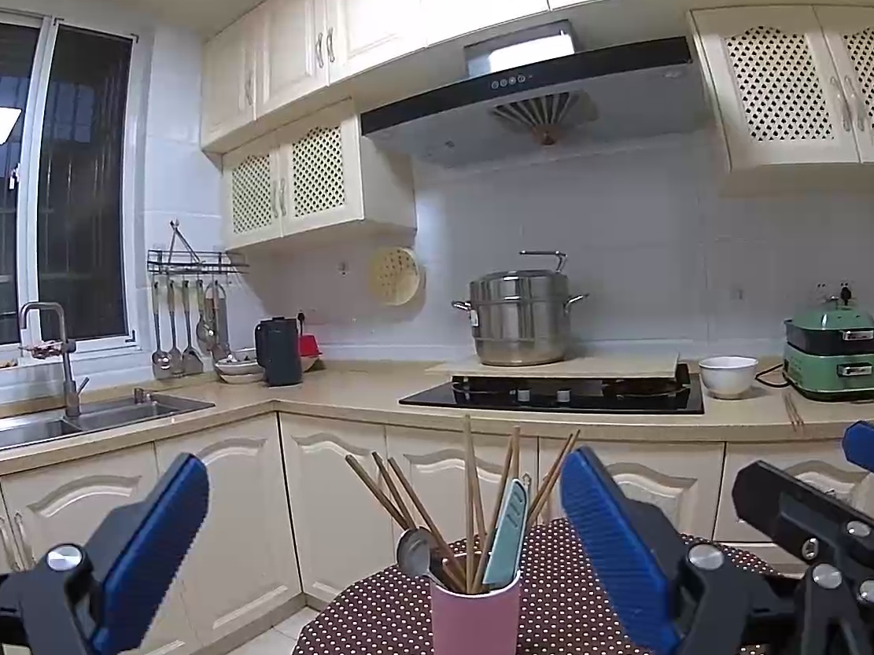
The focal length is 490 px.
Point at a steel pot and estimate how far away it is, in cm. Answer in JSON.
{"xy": [521, 319], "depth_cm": 120.3}
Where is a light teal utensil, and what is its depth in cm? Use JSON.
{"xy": [507, 535], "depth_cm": 37.1}
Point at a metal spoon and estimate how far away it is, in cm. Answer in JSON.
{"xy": [414, 549], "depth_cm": 34.8}
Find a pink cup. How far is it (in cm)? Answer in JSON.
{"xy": [475, 631], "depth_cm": 34.4}
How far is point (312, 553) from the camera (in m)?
1.466
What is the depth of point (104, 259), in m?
1.624
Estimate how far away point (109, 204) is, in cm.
162.8
